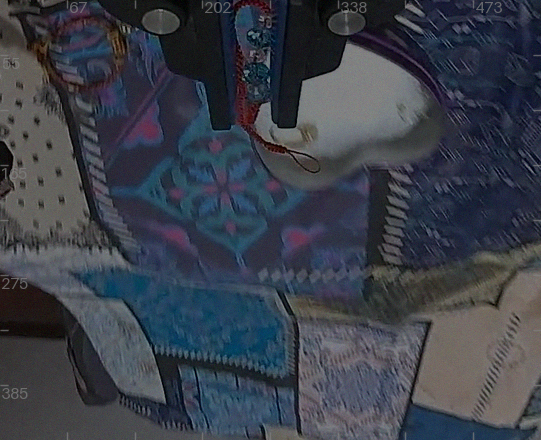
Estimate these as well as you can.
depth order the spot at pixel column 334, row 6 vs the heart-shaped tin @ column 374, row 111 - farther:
the heart-shaped tin @ column 374, row 111
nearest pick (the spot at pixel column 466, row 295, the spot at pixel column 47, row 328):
the spot at pixel column 466, row 295
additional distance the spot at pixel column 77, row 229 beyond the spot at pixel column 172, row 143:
6.6 cm
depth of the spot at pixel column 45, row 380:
174.8 cm
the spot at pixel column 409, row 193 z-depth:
29.0 cm
